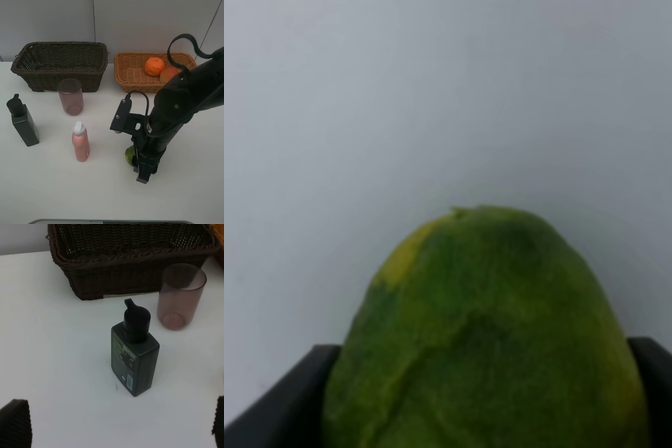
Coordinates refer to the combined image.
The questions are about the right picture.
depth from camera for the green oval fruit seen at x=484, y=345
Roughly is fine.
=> roughly 8 centimeters
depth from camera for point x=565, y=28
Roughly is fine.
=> roughly 12 centimeters
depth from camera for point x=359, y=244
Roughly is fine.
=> roughly 14 centimeters
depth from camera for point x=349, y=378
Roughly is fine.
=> roughly 9 centimeters
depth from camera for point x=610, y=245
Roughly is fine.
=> roughly 14 centimeters
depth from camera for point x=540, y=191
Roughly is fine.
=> roughly 13 centimeters
